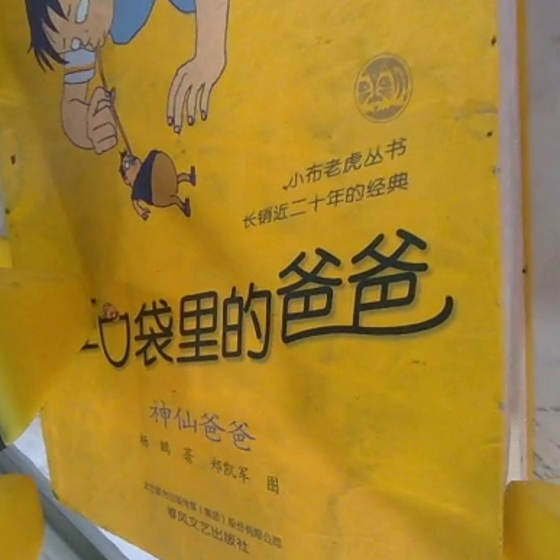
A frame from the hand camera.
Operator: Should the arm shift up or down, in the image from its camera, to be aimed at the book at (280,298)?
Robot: It has to go up to point at the book at (280,298).
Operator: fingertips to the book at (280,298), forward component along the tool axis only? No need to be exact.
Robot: Approx. 29 mm.
